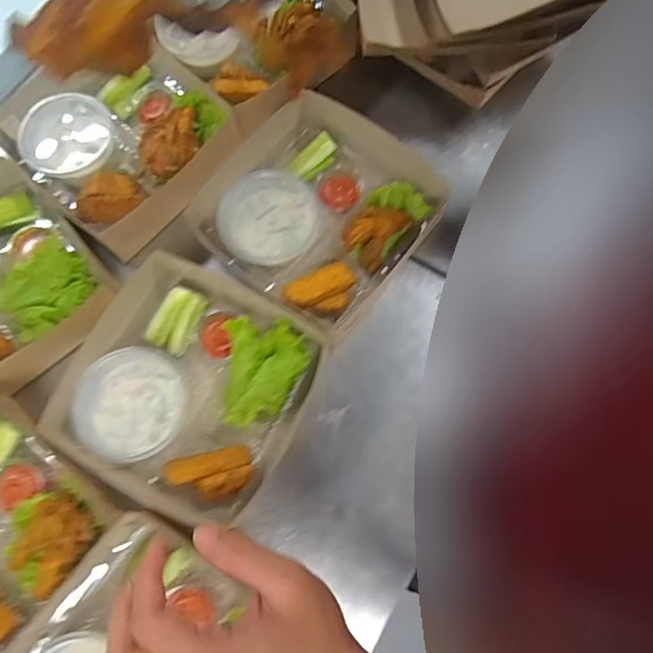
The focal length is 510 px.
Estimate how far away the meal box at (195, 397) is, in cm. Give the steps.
Edge pixels: (246, 287), (126, 496)
True size ≈ 23.9 cm
Size in pixels = sqrt((246 - 126)^2 + (496 - 287)^2) = 241 px
Distance = focal length * true size / size in pixels = 510 * 23.9 / 241 = 50.6 cm
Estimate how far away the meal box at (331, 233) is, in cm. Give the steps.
Edge pixels: (385, 129), (251, 287)
True size ≈ 22.5 cm
Size in pixels = sqrt((385 - 251)^2 + (287 - 129)^2) = 207 px
Distance = focal length * true size / size in pixels = 510 * 22.5 / 207 = 55.4 cm
